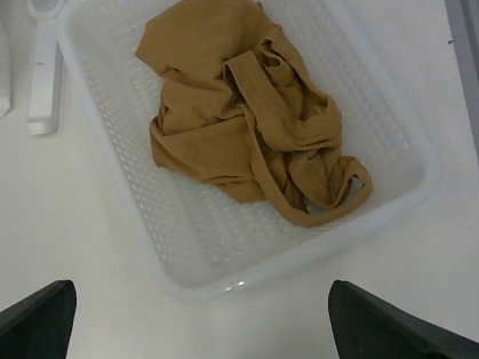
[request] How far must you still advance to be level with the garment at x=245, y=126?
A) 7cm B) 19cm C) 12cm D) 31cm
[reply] D) 31cm
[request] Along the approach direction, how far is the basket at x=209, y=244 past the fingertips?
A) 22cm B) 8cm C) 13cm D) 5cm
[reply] A) 22cm
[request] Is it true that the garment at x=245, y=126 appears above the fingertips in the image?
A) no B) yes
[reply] B) yes
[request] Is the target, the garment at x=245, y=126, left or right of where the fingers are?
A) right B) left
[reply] A) right
